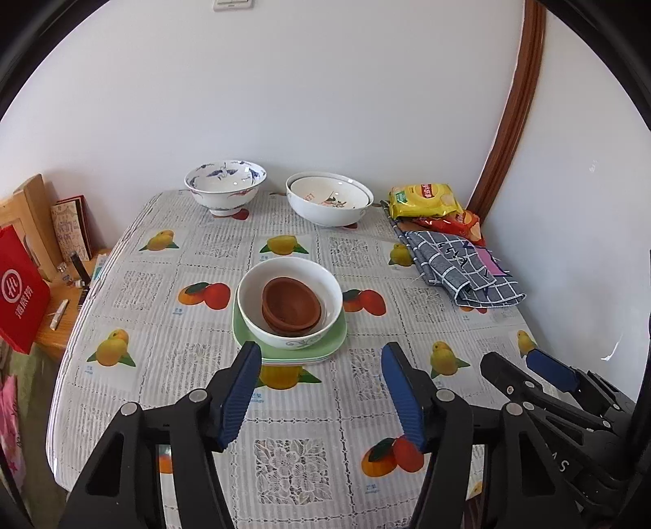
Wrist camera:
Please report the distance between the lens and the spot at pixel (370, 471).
The camera sees the spot at pixel (370, 471) at a depth of 8.7 inches.
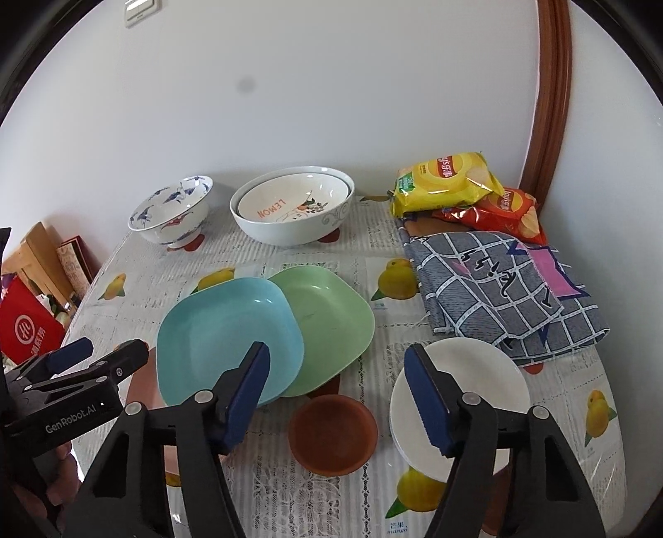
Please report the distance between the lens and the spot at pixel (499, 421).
The camera sees the spot at pixel (499, 421) at a depth of 2.5 inches.
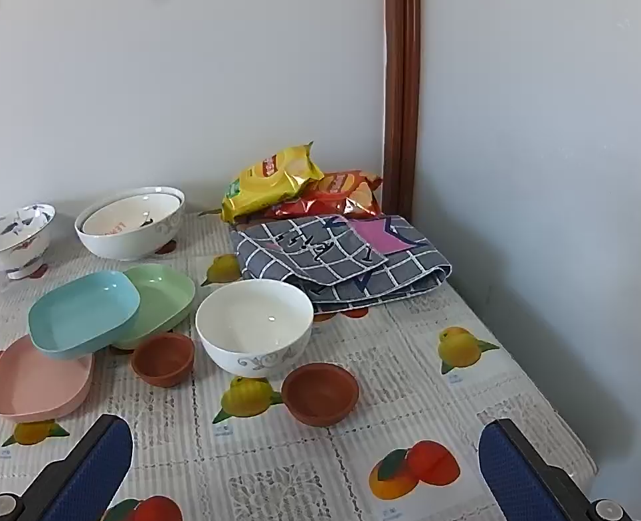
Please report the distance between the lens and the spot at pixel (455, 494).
The camera sees the spot at pixel (455, 494) at a depth of 11.7 inches.
